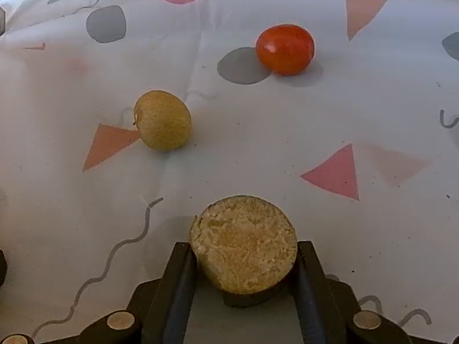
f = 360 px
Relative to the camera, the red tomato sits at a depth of 17.7 centimetres.
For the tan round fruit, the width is 2.4 centimetres.
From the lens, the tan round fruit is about 14.7 centimetres away.
